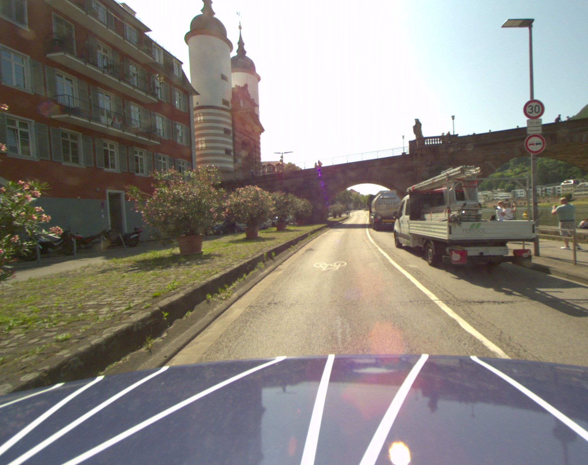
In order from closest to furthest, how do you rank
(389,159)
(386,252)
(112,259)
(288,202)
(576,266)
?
(576,266) < (386,252) < (112,259) < (288,202) < (389,159)

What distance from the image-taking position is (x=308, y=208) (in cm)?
2805

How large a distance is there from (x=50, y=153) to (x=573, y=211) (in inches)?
1031

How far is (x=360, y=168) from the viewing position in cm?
3225

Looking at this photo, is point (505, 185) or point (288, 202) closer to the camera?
point (505, 185)

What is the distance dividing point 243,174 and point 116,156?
16.6 meters

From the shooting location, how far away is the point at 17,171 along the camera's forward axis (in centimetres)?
1719

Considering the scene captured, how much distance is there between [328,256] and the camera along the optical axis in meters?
11.1

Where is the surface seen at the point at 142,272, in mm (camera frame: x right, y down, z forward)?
(-3637, 960, 7510)

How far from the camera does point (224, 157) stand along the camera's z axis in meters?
34.9

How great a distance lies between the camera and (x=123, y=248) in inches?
686

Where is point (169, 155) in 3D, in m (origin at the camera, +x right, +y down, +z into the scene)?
(-11.63, -7.52, 28.29)

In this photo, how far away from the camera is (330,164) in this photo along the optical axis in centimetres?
3331

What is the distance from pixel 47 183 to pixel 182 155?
41.9 ft

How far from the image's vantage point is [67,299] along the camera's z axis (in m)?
5.25

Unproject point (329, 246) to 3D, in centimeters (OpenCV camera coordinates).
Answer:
(193, 70, 1426)

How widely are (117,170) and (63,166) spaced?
385cm

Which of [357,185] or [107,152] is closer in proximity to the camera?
[107,152]

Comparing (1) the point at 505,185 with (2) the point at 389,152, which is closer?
(1) the point at 505,185

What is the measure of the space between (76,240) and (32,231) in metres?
15.9

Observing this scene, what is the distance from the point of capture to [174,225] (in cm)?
869

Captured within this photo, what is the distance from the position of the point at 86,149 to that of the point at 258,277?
19616mm

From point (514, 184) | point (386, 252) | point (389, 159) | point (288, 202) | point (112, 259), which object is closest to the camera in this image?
point (514, 184)
